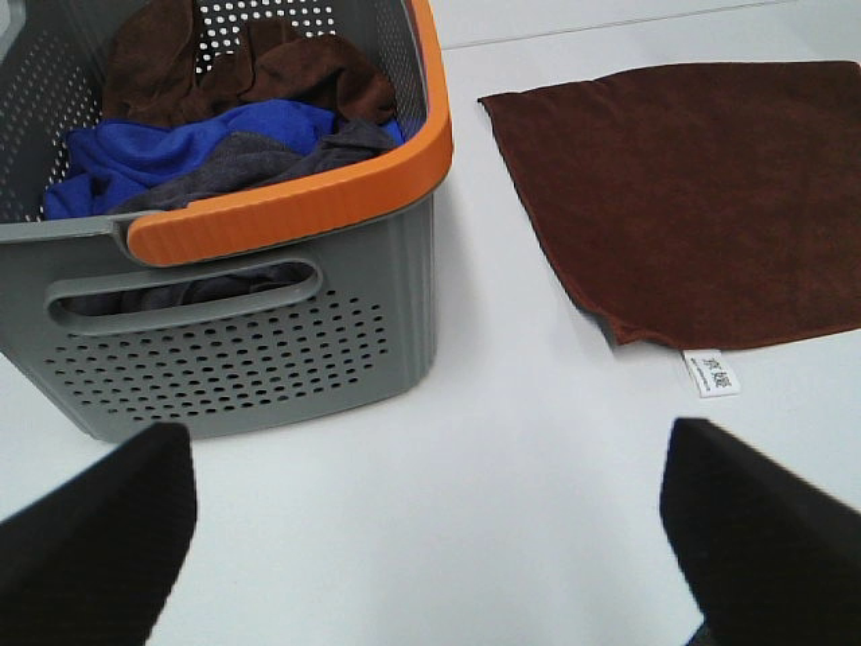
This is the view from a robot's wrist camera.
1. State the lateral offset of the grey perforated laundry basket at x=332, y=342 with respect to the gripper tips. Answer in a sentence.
To be in line with the grey perforated laundry basket at x=332, y=342, the fingertips should slide 4.8 cm to the left.
